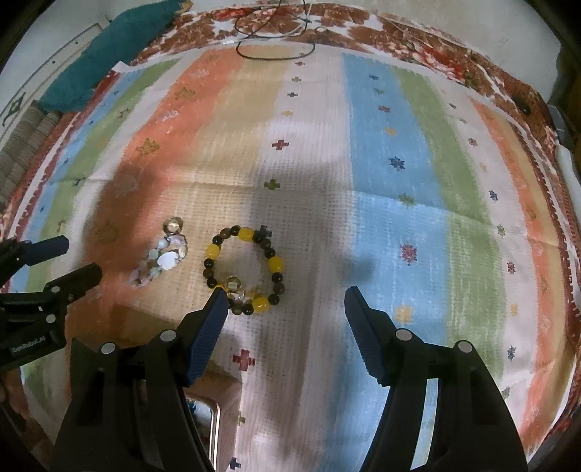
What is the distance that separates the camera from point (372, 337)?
77mm

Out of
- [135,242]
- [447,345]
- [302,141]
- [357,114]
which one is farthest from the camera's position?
[357,114]

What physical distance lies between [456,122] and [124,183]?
1.805 feet

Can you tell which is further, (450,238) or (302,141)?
(302,141)

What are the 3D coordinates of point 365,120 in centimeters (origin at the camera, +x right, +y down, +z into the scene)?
(10.3, -16.0, 26.4)

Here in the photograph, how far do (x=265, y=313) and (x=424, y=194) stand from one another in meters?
0.211

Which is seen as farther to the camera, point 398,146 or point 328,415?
point 398,146

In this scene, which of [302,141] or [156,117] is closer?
[302,141]

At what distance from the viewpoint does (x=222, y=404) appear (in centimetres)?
10.6

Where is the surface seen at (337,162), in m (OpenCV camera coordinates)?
(0.052, -0.083, 0.233)

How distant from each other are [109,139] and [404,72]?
0.602 meters

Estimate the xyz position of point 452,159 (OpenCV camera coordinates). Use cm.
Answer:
(23.6, -11.3, 24.7)

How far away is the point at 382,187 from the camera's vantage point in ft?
0.725

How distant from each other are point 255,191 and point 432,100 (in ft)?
1.296

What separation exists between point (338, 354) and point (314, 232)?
109 mm

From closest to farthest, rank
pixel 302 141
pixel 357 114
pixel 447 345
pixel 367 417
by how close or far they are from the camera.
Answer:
pixel 367 417, pixel 447 345, pixel 302 141, pixel 357 114

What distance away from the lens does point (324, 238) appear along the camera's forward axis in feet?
0.654

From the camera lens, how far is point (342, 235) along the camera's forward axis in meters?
0.199

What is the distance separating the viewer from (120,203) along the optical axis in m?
0.215

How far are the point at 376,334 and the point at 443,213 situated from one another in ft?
0.684

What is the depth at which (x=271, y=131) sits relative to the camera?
0.253 metres

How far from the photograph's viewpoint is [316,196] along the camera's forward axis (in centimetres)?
21.5

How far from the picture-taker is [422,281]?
7.30 inches
